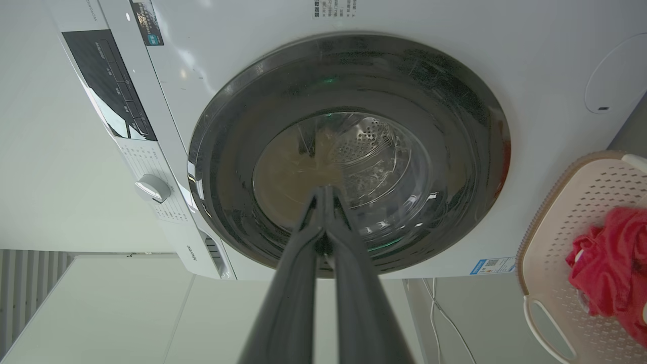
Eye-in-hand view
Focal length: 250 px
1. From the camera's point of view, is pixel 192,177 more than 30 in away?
No.
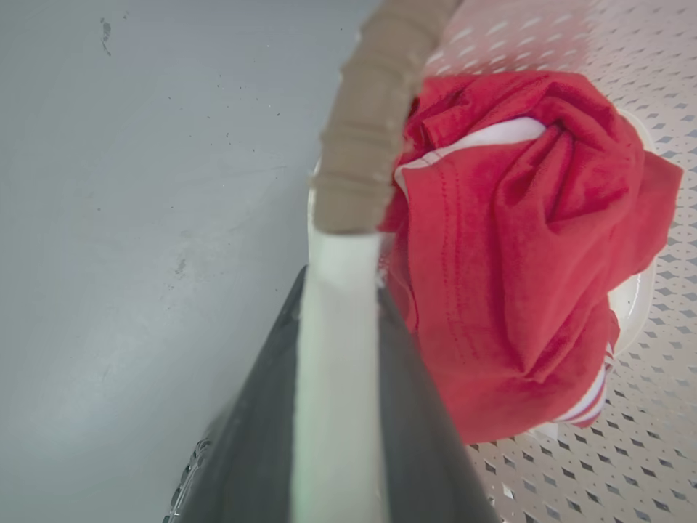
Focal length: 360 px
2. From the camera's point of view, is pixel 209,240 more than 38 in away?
No.
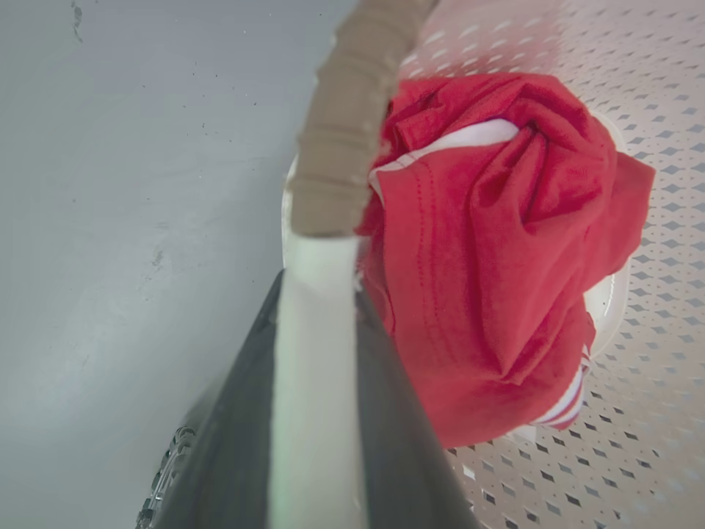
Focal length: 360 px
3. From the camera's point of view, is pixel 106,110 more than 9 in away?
Yes.
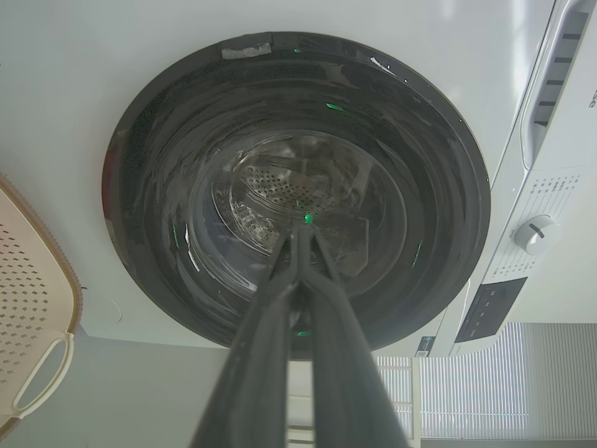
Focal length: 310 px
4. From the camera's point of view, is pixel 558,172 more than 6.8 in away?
Yes.
